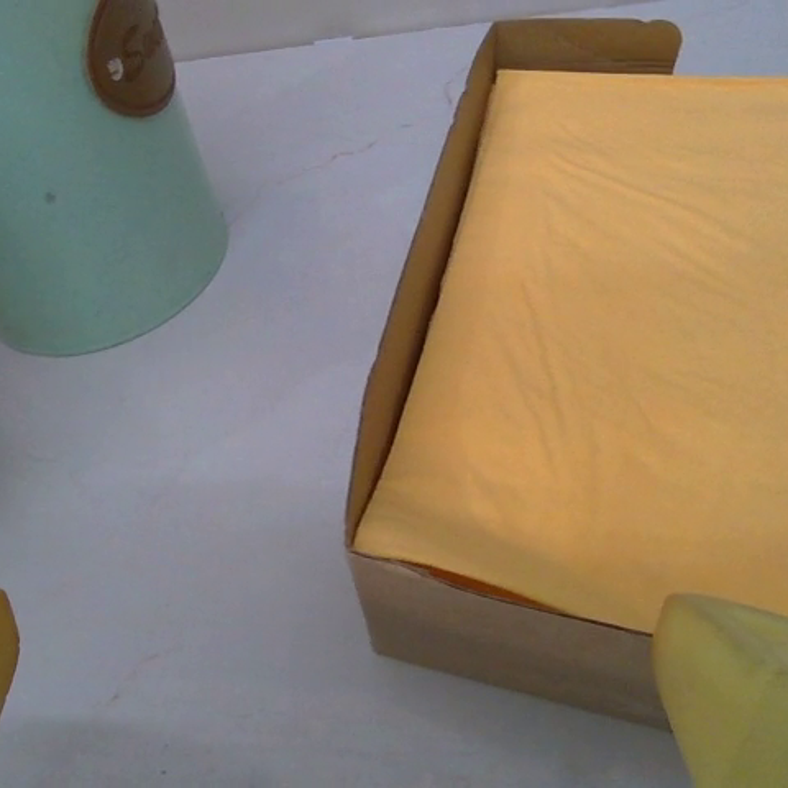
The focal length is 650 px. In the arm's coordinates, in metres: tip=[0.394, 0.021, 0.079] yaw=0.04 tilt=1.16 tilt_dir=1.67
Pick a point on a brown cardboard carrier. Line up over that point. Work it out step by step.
Brown cardboard carrier: pixel (432, 623)
Going straight down, the gripper lands at: (374, 728)
Gap right in the picture ≈ 0.015 m
Gap up in the picture ≈ 0.012 m
Picture right, in the arm's axes = (cos(yaw), sin(yaw)) = (cos(0.04), sin(0.04)) = (0.999, 0.040)
Picture up, in the arm's axes = (-sin(yaw), cos(yaw)) = (-0.040, 0.999)
Move = gap right × picture right + gap up × picture up = 0.015 × (0.999, 0.040) + 0.012 × (-0.040, 0.999) = (0.015, 0.013) m
Goal = tip + move = (0.394, 0.021) + (0.015, 0.013) = (0.409, 0.034) m
Length of the move = √(0.015² + 0.013²) = 0.01985 m
Lined up before the move (within 0.02 m)? 0.01985 < 0.02, so yes
